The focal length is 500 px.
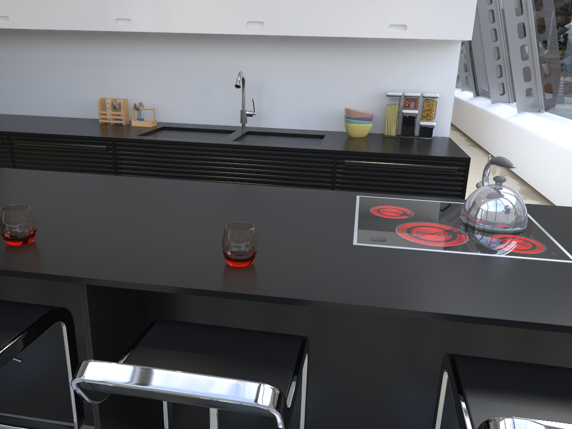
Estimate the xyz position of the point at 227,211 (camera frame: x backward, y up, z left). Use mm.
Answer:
(-1774, 9, 209)

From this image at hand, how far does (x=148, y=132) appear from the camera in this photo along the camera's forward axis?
3.48 meters

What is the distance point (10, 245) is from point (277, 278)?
0.79 meters

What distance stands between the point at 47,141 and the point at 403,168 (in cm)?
233

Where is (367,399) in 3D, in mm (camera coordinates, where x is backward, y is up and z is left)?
(-1588, -592, -261)

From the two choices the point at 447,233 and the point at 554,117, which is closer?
the point at 447,233

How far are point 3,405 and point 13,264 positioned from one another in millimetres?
865

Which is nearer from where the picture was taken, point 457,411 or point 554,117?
point 457,411

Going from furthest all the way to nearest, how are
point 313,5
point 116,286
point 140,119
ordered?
point 140,119 > point 313,5 > point 116,286

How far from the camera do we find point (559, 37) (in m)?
5.79

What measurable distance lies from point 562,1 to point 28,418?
627 cm

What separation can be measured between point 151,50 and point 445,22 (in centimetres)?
216

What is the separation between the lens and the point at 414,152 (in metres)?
3.00

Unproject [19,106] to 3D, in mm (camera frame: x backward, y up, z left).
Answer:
(-4128, 896, 2223)

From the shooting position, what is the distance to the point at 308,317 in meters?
1.53

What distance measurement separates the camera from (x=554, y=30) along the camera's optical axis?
232 inches

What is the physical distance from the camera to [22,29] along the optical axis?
12.3ft

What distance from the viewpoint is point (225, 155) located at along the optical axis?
3.13 m

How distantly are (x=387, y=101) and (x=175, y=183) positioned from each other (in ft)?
6.35

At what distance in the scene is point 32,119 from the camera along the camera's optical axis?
3876 millimetres

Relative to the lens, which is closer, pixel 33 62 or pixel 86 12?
pixel 86 12

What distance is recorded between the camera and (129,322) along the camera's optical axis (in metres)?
1.50

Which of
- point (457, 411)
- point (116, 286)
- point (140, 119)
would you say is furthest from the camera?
point (140, 119)
